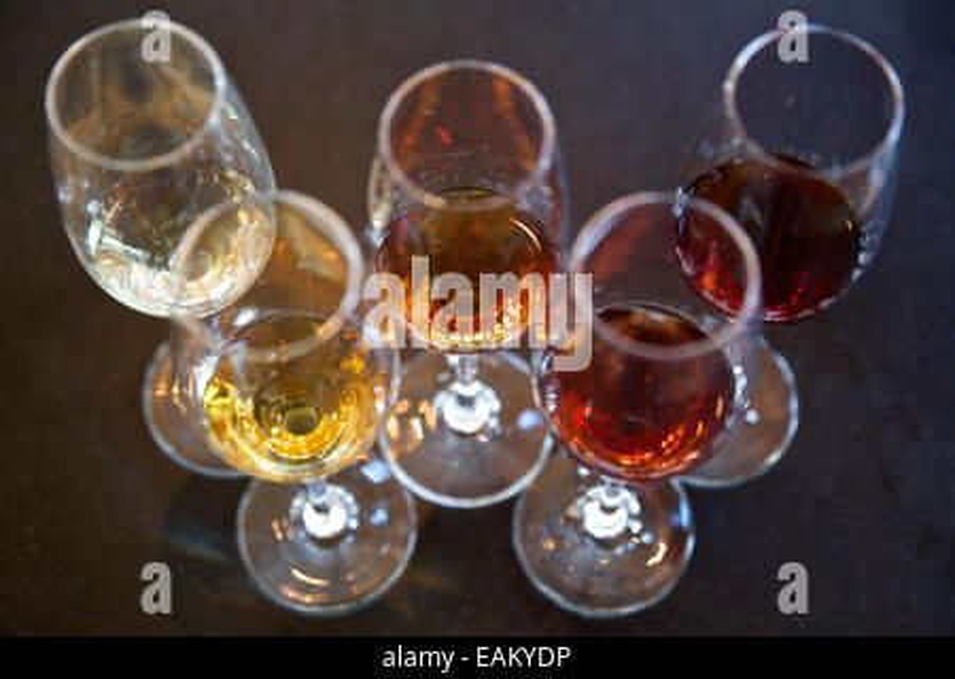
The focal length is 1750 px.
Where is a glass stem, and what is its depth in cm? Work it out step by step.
Position in the image: (467, 397)
Edge pixels: (457, 355), (474, 433)
Size in the image = √((474 - 457)² + (433 - 355)²) = 80 px
Actual size ≈ 2.8 cm
Depth = focal length · actual size / size in the image = 1750 · 2.8 / 80 = 61.2 cm
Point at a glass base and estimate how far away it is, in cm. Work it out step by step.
Position in the image: (327, 540)
Edge pixels: (242, 559), (417, 523)
Size in the image = √((417 - 242)² + (559 - 523)²) = 179 px
Actual size ≈ 5.9 cm
Depth = focal length · actual size / size in the image = 1750 · 5.9 / 179 = 57.7 cm
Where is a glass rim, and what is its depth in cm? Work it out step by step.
Position in the image: (319, 225)
Edge pixels: (179, 323), (357, 240)
Size in the image = √((357 - 179)² + (323 - 240)²) = 196 px
Actual size ≈ 5.5 cm
Depth = focal length · actual size / size in the image = 1750 · 5.5 / 196 = 49.1 cm
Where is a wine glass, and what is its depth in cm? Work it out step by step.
Position in the image: (794, 200)
Edge pixels: (743, 480), (824, 26)
Size in the image = √((824 - 743)² + (480 - 26)²) = 461 px
Actual size ≈ 13.6 cm
Depth = focal length · actual size / size in the image = 1750 · 13.6 / 461 = 51.6 cm
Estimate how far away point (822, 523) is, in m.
0.565
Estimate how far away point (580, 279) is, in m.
0.480
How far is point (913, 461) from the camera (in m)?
0.570
